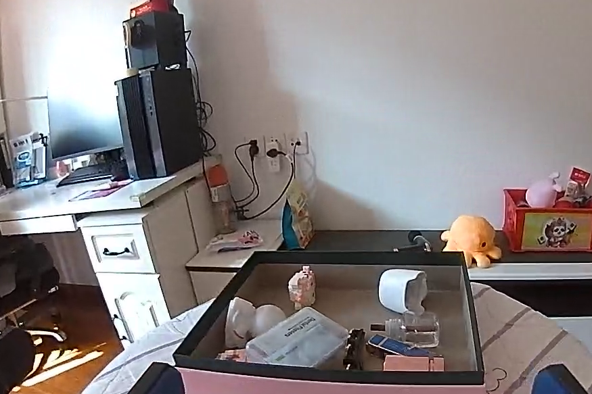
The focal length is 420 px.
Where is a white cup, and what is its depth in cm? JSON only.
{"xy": [402, 288], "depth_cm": 48.1}
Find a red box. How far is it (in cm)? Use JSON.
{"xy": [563, 228], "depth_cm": 129.4}
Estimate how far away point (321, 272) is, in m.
0.560
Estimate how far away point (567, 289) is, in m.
1.243
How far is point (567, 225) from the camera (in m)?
1.287
